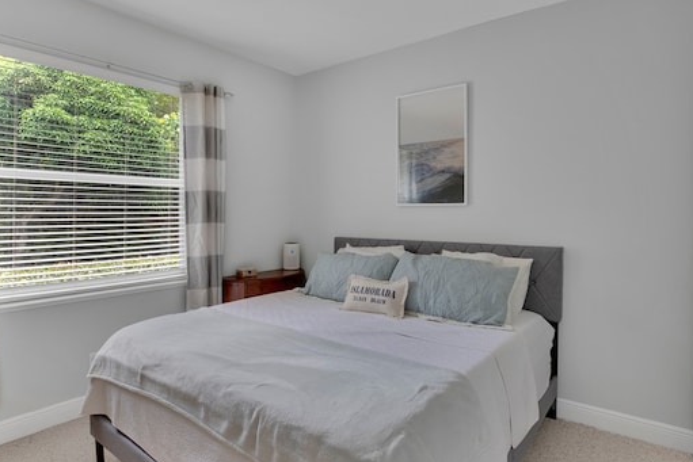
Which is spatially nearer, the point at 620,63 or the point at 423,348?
the point at 423,348

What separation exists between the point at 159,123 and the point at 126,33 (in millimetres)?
635

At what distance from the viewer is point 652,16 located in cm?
223

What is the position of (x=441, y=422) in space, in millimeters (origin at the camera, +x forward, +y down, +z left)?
(1345, 611, -306)

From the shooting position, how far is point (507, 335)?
2105 mm

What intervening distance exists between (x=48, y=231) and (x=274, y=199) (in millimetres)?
1763

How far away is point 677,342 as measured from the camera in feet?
7.34

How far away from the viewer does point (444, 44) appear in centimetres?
303

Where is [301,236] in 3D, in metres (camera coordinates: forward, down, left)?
(4.03, 0.05, 0.43)

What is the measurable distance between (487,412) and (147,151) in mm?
2801

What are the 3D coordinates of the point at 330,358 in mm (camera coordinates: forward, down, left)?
(1784, 537, 66)

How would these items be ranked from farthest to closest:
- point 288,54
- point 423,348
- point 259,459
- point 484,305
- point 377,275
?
point 288,54, point 377,275, point 484,305, point 423,348, point 259,459

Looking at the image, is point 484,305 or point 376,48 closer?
point 484,305

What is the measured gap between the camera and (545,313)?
2603mm

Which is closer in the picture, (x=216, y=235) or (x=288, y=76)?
(x=216, y=235)

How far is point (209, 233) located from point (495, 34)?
254cm

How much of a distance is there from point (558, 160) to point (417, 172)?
1018mm

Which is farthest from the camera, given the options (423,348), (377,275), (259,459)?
(377,275)

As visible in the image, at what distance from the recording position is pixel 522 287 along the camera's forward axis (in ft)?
8.18

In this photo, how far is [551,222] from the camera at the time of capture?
2.62 meters

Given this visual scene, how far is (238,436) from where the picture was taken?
1.41 m

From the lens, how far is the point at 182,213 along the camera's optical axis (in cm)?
329

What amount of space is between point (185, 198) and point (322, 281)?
1230 millimetres
